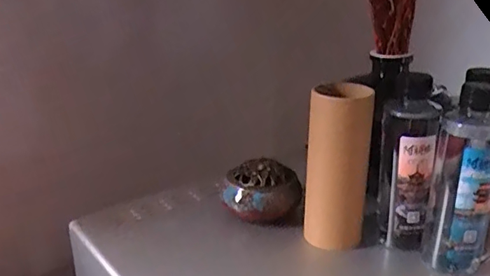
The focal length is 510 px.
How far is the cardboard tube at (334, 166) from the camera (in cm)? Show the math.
Edges: (343, 82), (331, 250)
True size ≈ 17.4 cm
Apparent size = √((343 - 331)² + (250 - 82)²) = 168 px
Distance from the camera = focal length × true size / apparent size = 510 × 17.4 / 168 = 52.8 cm
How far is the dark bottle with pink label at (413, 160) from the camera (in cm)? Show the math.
Edges: (418, 72), (391, 247)
True size ≈ 17.4 cm
Apparent size = √((418 - 391)² + (247 - 72)²) = 177 px
Distance from the camera = focal length × true size / apparent size = 510 × 17.4 / 177 = 50.1 cm
